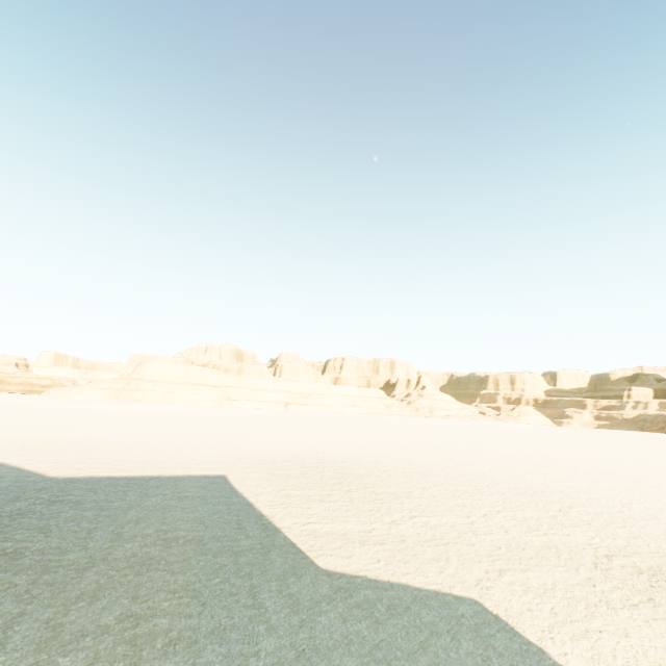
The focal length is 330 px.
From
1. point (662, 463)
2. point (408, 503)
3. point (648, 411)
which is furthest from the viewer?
point (648, 411)

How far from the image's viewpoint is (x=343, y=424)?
53625mm

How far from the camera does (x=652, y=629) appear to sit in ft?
19.7

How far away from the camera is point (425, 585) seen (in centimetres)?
702

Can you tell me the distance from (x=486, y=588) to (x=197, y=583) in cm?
596

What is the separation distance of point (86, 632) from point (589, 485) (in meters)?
22.2

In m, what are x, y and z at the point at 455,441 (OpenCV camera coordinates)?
(13.45, 11.96, 36.62)

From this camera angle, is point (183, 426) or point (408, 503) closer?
point (408, 503)

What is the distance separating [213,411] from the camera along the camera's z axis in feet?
205

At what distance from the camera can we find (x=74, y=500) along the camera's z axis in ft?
35.8

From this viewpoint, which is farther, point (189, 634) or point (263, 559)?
point (263, 559)

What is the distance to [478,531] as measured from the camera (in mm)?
10297

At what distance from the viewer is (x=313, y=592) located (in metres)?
6.51

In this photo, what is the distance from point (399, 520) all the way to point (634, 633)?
19.4 feet

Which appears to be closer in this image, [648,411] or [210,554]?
[210,554]

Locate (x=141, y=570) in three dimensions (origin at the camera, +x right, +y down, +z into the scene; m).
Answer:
(-3.99, 4.94, 6.91)

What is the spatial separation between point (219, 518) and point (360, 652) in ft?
20.9

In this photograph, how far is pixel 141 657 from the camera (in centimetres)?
469

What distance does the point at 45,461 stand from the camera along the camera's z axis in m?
16.0

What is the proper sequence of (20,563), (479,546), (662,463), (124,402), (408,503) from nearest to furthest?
(20,563) → (479,546) → (408,503) → (662,463) → (124,402)

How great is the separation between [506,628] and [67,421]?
40.2 m

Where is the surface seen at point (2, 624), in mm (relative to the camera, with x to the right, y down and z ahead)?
(-5108, 4513, 5148)

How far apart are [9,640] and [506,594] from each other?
28.1 ft
